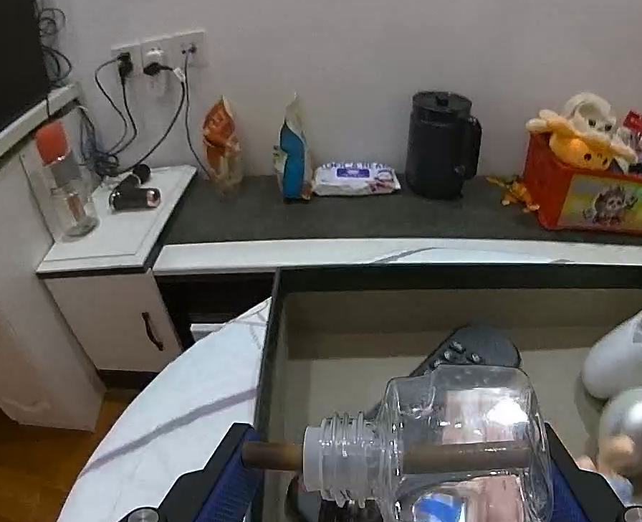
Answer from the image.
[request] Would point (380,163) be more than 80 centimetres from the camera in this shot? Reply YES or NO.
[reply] YES.
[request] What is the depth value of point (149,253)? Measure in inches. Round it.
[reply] 34 inches.
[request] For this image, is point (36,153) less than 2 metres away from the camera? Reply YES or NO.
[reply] YES.
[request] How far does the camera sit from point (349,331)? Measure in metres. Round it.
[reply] 0.26 metres.
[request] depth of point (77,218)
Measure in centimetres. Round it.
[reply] 89 centimetres.
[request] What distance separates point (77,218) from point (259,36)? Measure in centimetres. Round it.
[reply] 56 centimetres.
